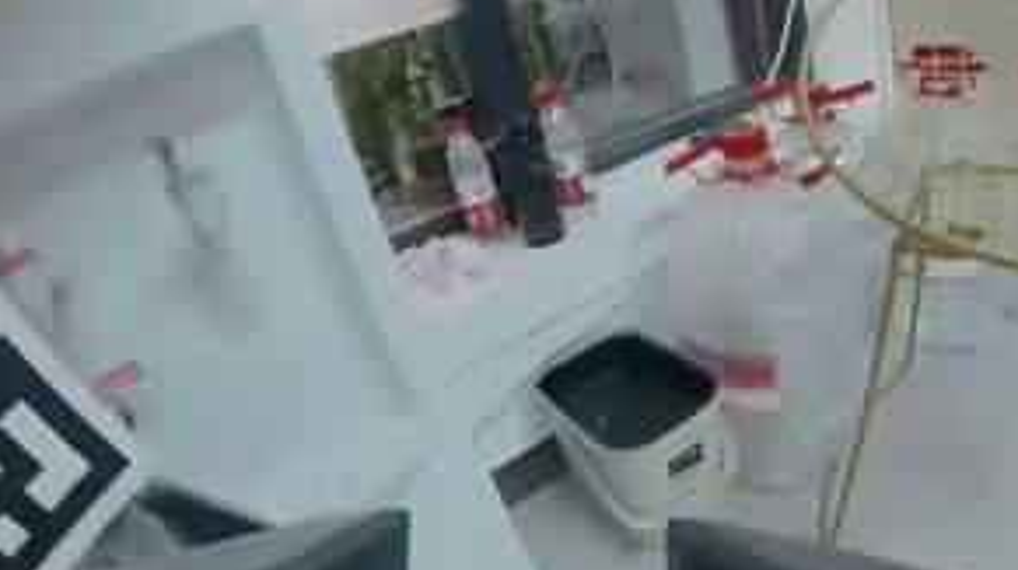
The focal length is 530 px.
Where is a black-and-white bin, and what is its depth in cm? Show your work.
Pixel: (634, 410)
Endpoints: (586, 344), (698, 505)
Size in the image = sqrt((698 - 586)^2 + (505 - 344)^2) = 196 px
True size ≈ 30.1 cm
Depth = focal length * true size / size in the image = 530 * 30.1 / 196 = 81.4 cm
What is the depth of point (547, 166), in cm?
83.3
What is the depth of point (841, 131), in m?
0.757
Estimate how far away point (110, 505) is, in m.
0.120
